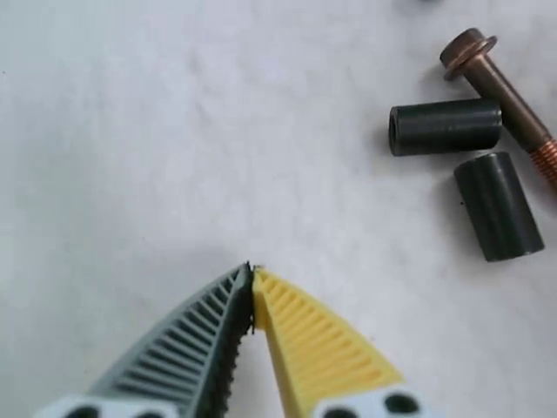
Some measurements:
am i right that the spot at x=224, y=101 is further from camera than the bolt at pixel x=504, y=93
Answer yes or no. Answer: Yes.
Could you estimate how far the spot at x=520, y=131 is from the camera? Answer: Around 13.9 centimetres.
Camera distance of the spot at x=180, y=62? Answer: Around 16.9 centimetres.
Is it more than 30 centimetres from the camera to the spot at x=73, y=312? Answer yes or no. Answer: No.
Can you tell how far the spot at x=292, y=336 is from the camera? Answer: Around 9.8 centimetres.
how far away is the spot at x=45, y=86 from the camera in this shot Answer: Around 17.9 centimetres.
